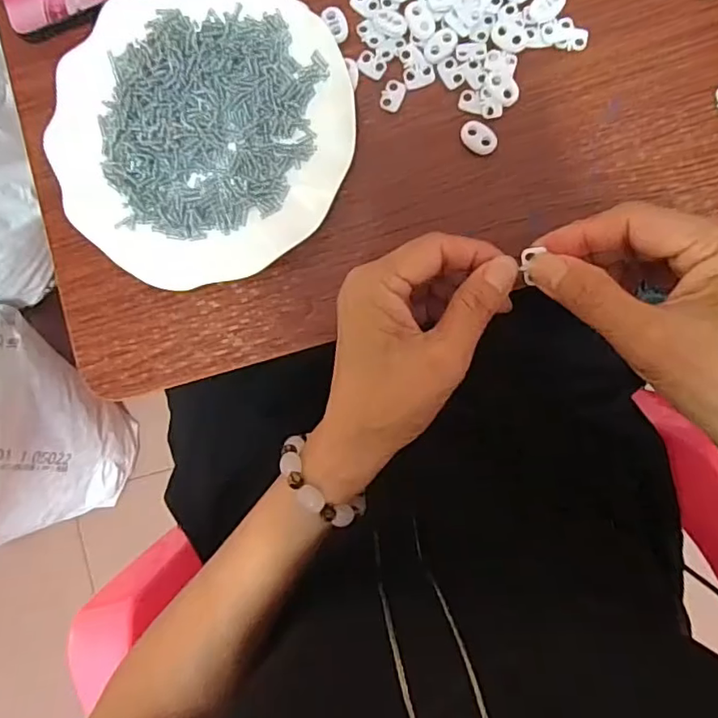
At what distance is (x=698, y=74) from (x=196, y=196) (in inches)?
12.11

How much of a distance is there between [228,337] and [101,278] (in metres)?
0.092

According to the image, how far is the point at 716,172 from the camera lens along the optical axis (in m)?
0.313

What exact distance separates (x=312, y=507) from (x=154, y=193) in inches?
8.42

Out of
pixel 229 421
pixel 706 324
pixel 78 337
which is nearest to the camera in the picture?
pixel 706 324

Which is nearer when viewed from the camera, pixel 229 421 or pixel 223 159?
pixel 223 159

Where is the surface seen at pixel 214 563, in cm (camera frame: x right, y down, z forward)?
(-7.7, 10.8, 30.5)

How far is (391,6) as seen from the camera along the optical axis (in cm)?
32.2

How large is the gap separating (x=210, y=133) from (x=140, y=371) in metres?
0.156

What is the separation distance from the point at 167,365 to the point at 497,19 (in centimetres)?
29.5

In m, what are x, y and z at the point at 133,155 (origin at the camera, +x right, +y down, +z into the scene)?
(-0.140, -0.127, 0.334)

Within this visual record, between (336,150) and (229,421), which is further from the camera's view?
(229,421)

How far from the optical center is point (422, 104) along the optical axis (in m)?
0.328

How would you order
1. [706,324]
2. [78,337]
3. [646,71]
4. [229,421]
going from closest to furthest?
[706,324] → [646,71] → [78,337] → [229,421]

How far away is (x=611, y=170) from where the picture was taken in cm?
32.0

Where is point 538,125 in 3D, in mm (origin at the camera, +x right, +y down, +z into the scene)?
(107, -140, 321)

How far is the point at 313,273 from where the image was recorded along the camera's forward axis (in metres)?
0.343

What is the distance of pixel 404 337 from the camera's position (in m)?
0.253

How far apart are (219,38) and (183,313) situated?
0.172 m

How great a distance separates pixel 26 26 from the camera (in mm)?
343

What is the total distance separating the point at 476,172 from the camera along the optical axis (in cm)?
32.9

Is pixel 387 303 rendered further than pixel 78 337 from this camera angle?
No

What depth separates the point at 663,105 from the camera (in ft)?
1.030
